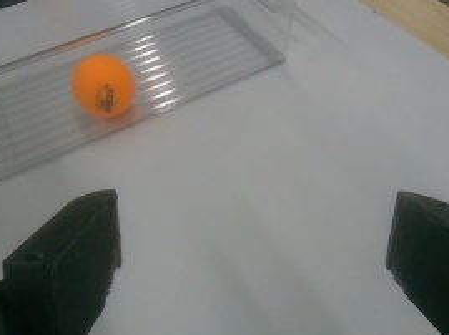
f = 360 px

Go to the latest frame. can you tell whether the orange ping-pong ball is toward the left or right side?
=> left
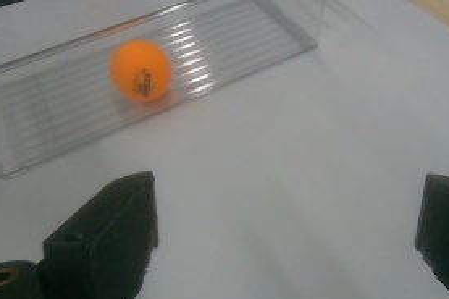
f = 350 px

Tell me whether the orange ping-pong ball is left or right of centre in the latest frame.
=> left
